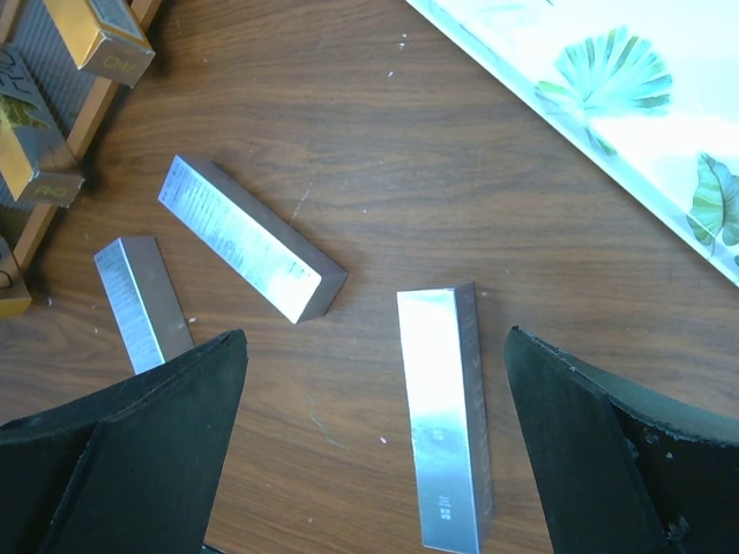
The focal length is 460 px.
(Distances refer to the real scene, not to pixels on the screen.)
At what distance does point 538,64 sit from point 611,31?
4.0 cm

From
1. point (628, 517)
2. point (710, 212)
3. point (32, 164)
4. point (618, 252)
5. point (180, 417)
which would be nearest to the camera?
point (628, 517)

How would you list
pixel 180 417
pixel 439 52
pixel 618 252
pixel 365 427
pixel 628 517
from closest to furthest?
pixel 628 517 < pixel 180 417 < pixel 618 252 < pixel 439 52 < pixel 365 427

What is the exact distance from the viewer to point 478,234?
0.30 metres

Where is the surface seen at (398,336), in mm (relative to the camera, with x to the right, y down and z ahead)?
(15, 39, 336)

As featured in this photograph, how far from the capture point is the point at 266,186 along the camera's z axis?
1.230 feet

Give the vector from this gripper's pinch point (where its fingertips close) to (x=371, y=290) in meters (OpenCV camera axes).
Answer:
(-0.004, -0.013, 0.193)

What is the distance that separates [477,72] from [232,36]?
21.5cm

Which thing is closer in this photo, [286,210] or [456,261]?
[456,261]

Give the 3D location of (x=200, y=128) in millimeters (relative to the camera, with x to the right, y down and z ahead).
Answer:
(-158, -138, 401)

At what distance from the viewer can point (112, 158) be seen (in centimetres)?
45.6

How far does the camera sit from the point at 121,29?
1.172ft

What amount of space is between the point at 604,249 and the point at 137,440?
265 mm

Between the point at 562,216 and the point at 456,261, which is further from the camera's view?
the point at 456,261

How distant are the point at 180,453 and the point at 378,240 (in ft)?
0.81

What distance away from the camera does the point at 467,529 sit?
0.917 ft

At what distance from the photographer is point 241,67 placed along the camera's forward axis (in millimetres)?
374

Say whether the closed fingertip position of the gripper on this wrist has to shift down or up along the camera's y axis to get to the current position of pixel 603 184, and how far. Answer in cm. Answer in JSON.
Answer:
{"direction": "up", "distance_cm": 7.7}

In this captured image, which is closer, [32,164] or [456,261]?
[456,261]

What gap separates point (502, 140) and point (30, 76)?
1.612 feet

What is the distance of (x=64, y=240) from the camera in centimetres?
50.5

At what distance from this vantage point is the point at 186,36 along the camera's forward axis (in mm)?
397

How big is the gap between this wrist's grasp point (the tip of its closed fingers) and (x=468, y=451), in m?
0.16

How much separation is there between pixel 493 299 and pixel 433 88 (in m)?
0.15

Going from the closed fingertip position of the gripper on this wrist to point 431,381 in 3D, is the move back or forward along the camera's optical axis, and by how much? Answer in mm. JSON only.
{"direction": "forward", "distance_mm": 131}

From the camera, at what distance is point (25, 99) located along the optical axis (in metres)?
0.44

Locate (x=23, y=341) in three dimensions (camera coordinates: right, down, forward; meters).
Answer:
(-0.445, 0.071, 0.562)
